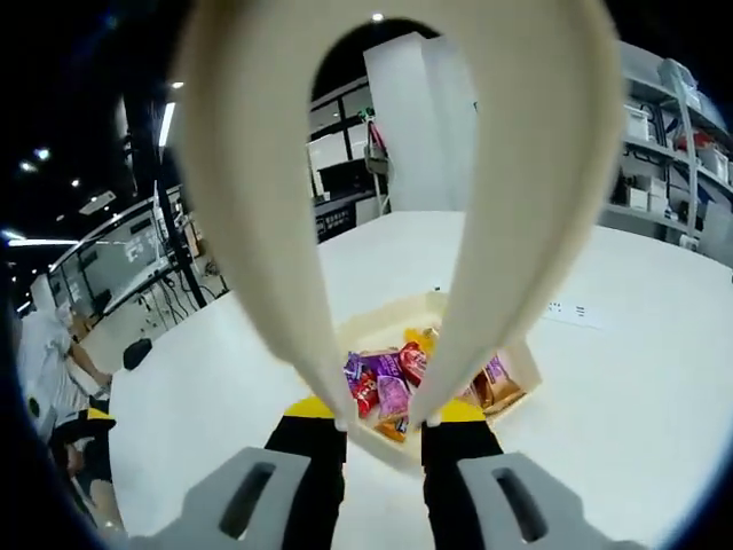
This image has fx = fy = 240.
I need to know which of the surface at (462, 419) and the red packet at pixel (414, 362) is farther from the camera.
The farther one is the red packet at pixel (414, 362).
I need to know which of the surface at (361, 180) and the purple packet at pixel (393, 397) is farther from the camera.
The farther one is the surface at (361, 180).
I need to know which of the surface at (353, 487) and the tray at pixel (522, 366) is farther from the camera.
The farther one is the tray at pixel (522, 366).
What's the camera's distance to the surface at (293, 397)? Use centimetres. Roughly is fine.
23 centimetres or so.
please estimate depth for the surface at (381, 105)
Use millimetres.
Roughly 2045 millimetres.
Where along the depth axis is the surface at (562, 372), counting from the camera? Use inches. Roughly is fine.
7 inches or so.
